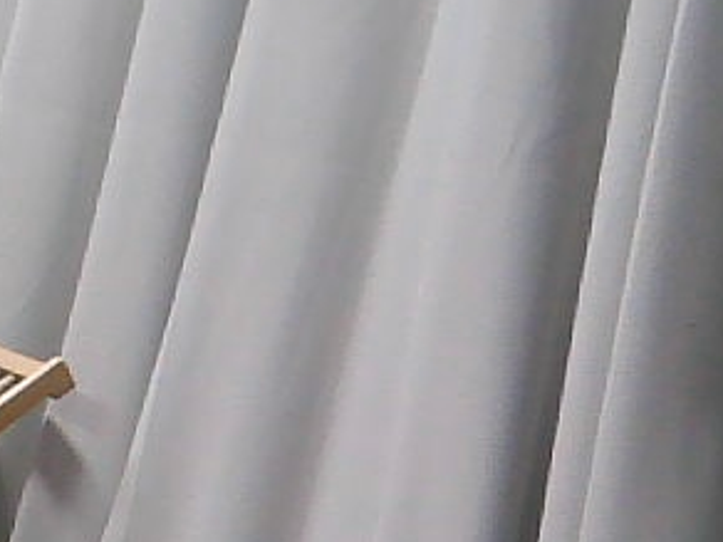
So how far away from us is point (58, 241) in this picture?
Around 99.5cm
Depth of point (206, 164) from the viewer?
Around 87.8cm
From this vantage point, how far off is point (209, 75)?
Around 87.7cm
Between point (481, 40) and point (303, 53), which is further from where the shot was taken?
Point (303, 53)
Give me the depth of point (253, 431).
Around 79.9cm
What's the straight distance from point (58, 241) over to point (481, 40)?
Around 45.0cm
